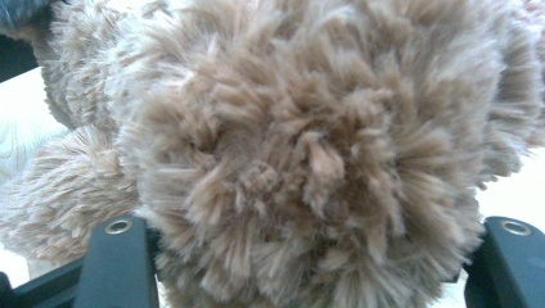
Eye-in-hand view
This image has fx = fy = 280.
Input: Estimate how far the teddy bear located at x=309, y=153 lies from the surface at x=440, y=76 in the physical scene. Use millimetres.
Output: 34
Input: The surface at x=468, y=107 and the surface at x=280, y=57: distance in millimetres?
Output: 43
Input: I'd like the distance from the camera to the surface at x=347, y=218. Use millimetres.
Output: 65
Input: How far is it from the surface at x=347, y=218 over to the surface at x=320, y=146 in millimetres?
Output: 18
